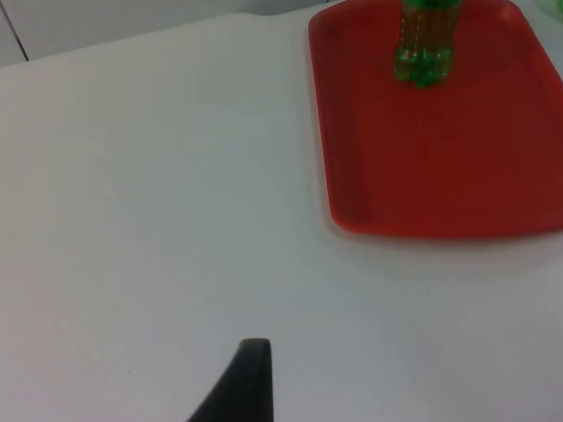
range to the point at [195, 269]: 48 cm
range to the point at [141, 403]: 41 cm
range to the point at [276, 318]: 44 cm
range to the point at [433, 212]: 50 cm
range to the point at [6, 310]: 47 cm
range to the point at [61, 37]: 70 cm
